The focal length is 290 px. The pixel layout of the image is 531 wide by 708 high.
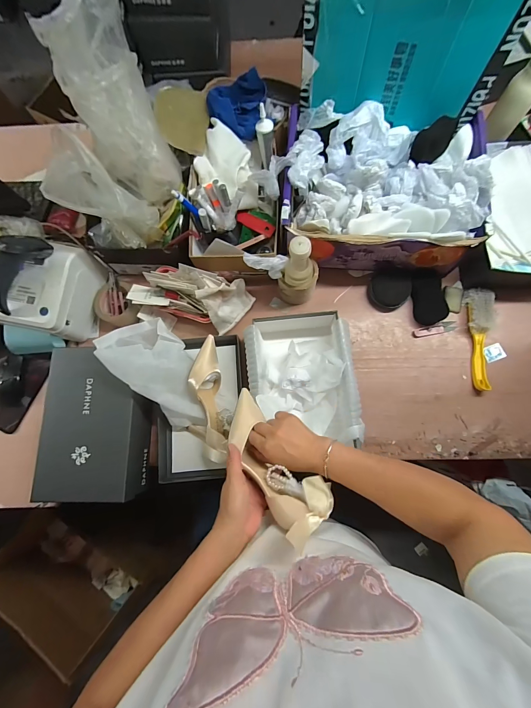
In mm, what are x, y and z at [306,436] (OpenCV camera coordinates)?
(64, 129, 441)

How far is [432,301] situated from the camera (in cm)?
64.4

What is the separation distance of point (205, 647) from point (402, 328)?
64.3cm

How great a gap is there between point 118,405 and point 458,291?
30.65 inches

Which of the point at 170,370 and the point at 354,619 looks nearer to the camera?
the point at 354,619

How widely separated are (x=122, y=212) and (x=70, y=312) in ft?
0.829

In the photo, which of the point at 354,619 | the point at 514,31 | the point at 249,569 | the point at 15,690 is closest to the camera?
the point at 354,619

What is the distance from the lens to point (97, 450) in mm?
564

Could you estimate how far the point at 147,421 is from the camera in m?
0.636

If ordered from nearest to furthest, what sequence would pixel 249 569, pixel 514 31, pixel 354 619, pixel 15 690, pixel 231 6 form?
pixel 354 619 → pixel 249 569 → pixel 514 31 → pixel 15 690 → pixel 231 6

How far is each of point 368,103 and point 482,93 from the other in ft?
0.705

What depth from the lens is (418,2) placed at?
45.7 cm

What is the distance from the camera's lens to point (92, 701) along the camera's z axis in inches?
10.45

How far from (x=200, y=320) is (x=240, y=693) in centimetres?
57.2

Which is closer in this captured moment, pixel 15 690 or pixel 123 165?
pixel 123 165

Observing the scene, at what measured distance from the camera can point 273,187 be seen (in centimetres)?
60.8

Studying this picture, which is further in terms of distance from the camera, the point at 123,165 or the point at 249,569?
the point at 123,165

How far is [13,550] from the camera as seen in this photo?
0.978 metres

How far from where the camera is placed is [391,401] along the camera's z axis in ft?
2.062

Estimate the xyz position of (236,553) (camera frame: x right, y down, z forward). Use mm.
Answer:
(-36, 250, 355)

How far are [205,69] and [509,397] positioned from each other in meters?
1.051

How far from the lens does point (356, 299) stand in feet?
2.270

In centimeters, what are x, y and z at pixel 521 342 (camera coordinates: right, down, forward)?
(59.0, -2.5, 64.6)
